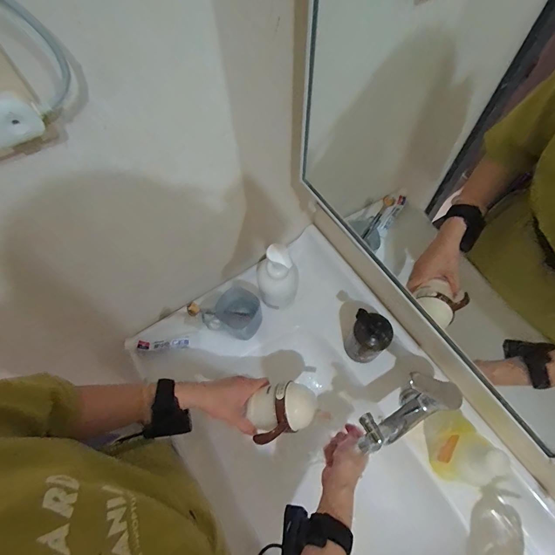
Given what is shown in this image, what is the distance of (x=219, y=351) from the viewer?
665 millimetres

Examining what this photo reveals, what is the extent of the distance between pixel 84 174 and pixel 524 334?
0.741 meters

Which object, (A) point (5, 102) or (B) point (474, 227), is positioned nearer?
(A) point (5, 102)

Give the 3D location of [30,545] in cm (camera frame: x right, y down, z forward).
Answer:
(-16.9, 18.3, 22.1)

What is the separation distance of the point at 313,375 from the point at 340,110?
1.713 feet

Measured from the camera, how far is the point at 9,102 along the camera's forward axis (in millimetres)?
253

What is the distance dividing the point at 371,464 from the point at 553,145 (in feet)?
2.071

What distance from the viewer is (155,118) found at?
1.222 feet

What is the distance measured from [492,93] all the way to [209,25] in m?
0.676

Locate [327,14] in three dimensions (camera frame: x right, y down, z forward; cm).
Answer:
(5.5, -29.1, 35.9)

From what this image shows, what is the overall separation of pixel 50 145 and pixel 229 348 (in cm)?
46.2

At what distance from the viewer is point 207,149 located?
452 mm

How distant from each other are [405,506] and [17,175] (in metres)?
0.745

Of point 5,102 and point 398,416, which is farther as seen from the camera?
point 398,416

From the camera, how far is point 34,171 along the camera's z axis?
12.87 inches

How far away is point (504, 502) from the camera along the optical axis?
515mm

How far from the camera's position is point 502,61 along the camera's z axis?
632 mm

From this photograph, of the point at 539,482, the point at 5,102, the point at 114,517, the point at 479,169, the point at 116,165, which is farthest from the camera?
the point at 479,169

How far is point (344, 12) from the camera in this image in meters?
0.369

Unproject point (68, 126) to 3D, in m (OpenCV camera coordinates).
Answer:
(-0.206, -0.149, 0.319)

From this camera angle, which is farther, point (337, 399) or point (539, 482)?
point (337, 399)

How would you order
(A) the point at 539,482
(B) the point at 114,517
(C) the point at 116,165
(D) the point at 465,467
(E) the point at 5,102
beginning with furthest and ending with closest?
(A) the point at 539,482 → (D) the point at 465,467 → (C) the point at 116,165 → (B) the point at 114,517 → (E) the point at 5,102

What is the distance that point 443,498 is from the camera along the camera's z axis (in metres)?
0.551
